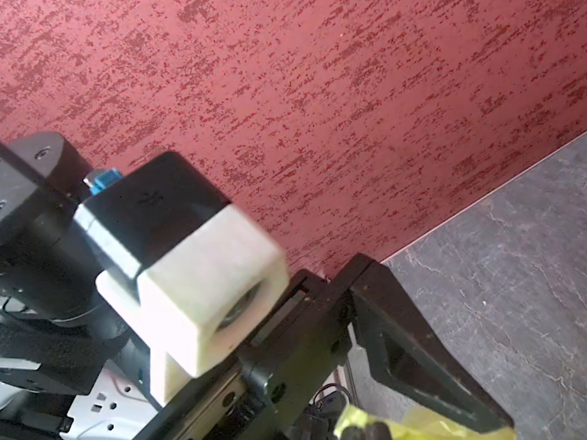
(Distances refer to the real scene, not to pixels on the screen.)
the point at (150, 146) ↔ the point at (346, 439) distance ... 562 mm.
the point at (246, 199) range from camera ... 660 mm.
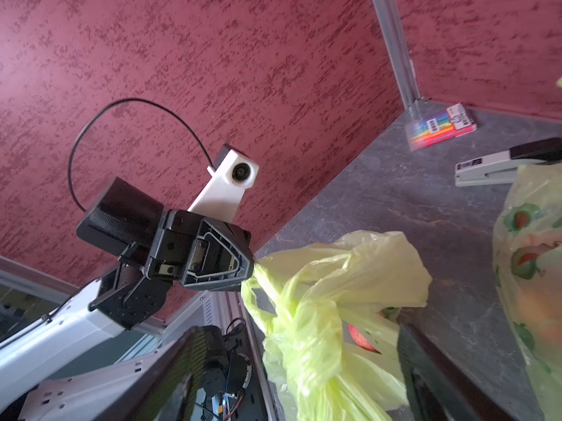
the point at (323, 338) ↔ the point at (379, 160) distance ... 567 mm.
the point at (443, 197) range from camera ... 450 mm.
